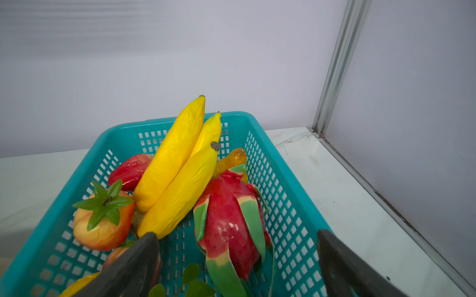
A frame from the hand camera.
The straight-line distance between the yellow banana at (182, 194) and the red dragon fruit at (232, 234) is 0.066 meters.
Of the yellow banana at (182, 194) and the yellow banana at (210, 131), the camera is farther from the yellow banana at (210, 131).
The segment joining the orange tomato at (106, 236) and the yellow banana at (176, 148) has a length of 0.105 meters.
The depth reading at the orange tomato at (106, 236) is 0.164 meters.
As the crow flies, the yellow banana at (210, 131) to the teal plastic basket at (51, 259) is 0.185 meters.
